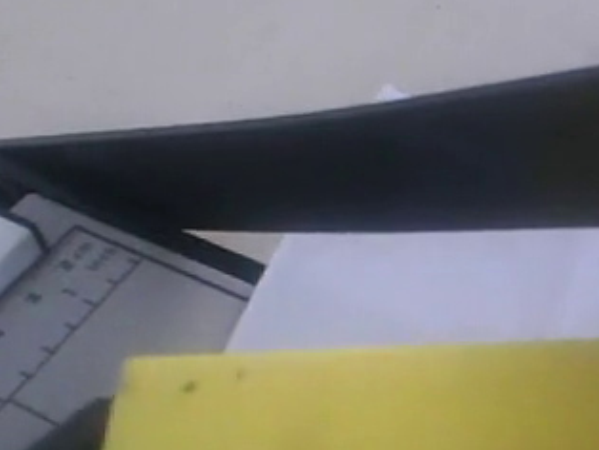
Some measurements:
depth to point (100,220) (m) ... 0.222
line length point (100,220) to point (559,243) (m) ... 0.120
point (454,121) compared to point (205,185), nearer ... point (454,121)
more remote of point (166,306) and point (559,243) ... point (559,243)
closer to viewer point (290,161) vs point (134,159) ... point (290,161)
true distance point (454,121) to point (134,159) (m) ... 0.083
